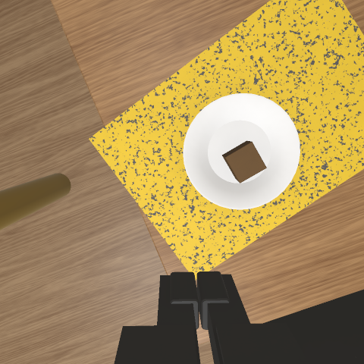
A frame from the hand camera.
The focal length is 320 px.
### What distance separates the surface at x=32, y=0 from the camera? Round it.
Approx. 42 in.

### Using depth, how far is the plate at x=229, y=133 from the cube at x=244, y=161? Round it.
Approx. 2 in.

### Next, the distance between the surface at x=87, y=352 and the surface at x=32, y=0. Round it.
Approx. 51 in.

